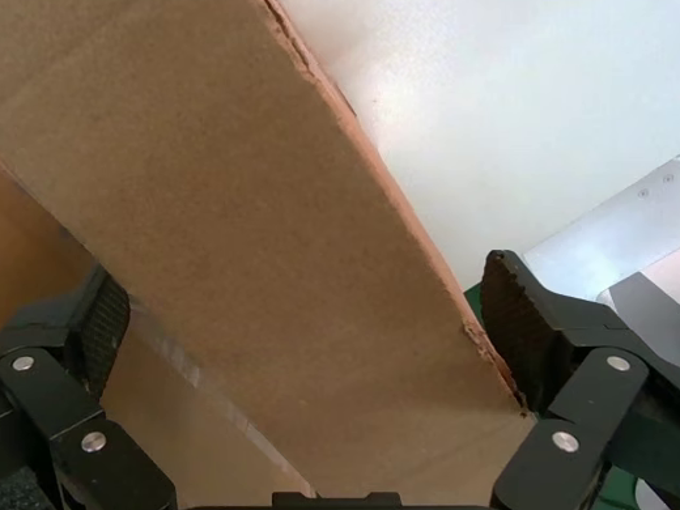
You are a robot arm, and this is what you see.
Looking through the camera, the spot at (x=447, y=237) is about 41.9 cm away.
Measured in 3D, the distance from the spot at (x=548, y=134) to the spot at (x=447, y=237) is 9.4 cm.
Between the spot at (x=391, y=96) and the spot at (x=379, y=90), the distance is 0.8 cm.
